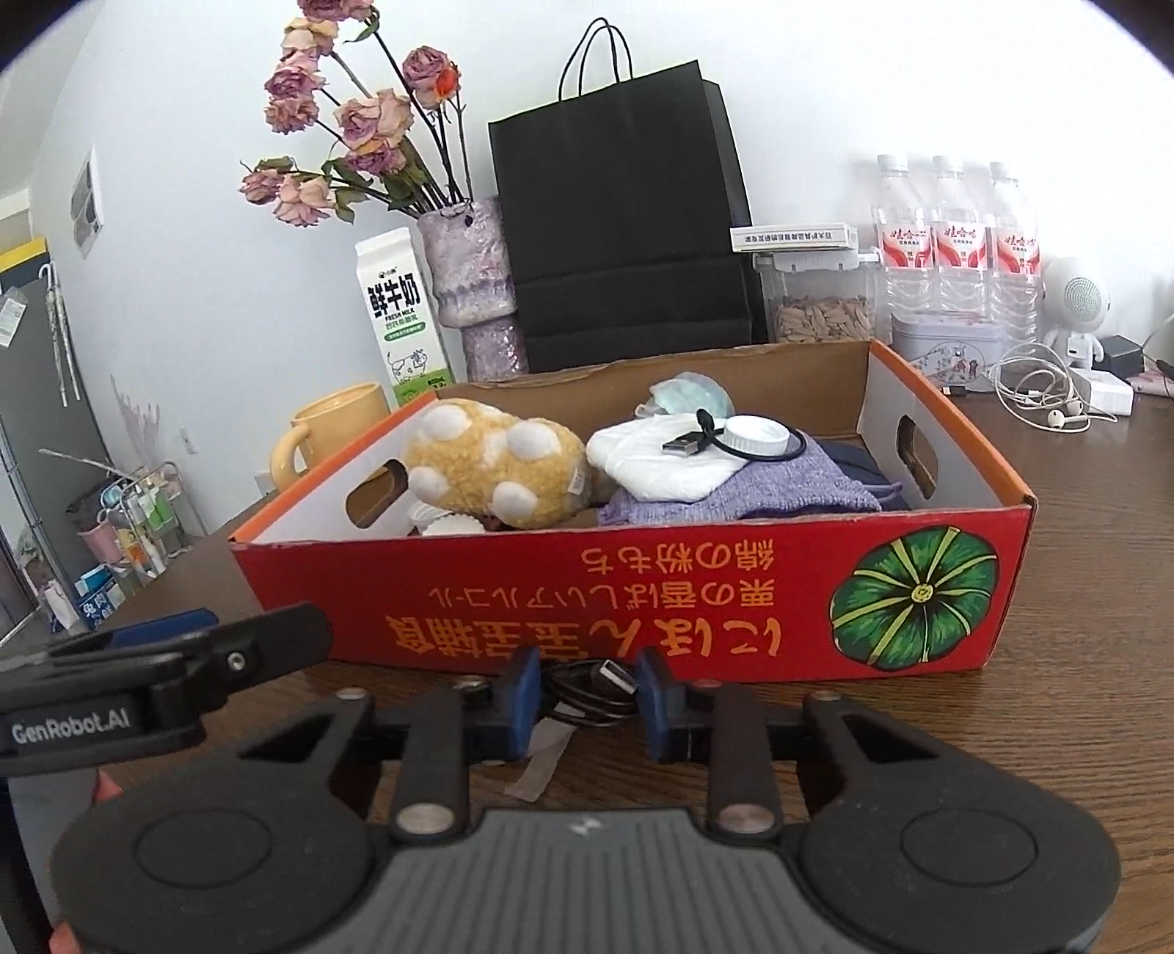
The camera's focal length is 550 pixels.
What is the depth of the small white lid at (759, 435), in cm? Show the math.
Real size ≈ 2.9 cm
Opposite edges: (724, 428), (789, 442)
Size in pixels = √((789 − 724)² + (442 − 428)²) = 66 px
Distance from the camera = focal length × real size ÷ size in pixels = 550 × 2.9 ÷ 66 = 24.2 cm
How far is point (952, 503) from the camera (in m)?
0.187
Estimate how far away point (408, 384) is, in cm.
61.3
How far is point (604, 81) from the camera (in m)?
0.468
